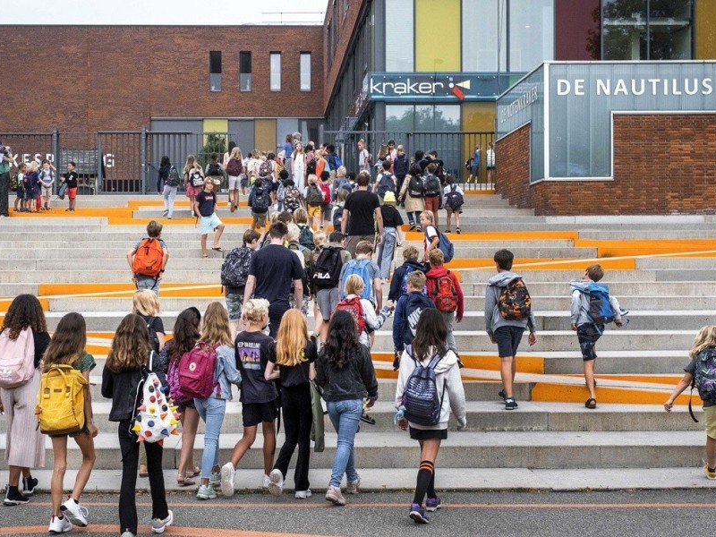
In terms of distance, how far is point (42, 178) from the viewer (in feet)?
79.4

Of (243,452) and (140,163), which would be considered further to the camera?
(140,163)

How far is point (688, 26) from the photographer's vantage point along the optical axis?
99.8 feet

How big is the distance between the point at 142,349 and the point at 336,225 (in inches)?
428

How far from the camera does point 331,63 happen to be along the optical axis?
162ft

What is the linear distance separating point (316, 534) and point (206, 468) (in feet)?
5.13

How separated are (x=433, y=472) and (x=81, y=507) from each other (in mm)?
2786

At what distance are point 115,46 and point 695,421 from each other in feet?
157

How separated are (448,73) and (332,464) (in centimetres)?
2248

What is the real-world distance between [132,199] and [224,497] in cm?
1900

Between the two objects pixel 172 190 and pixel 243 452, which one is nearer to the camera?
pixel 243 452

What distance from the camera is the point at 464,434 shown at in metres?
10.4

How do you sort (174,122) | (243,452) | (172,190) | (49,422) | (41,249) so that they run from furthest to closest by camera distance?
(174,122) > (172,190) > (41,249) > (243,452) > (49,422)

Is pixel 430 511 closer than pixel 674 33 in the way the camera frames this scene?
Yes

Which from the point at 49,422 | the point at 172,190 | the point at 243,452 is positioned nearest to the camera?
the point at 49,422

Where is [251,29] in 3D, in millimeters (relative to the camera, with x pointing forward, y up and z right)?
(53550, 12994, -5827)

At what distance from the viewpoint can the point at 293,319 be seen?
8548 millimetres

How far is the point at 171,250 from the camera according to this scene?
60.3 ft

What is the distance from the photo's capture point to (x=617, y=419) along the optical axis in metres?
10.6

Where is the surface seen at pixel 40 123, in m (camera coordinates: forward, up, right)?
(52.55, 7.75, -17.01)

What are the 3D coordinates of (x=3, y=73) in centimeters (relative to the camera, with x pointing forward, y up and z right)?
(5265, 1046, -1907)

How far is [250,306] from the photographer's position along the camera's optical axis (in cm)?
872

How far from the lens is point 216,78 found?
2106 inches
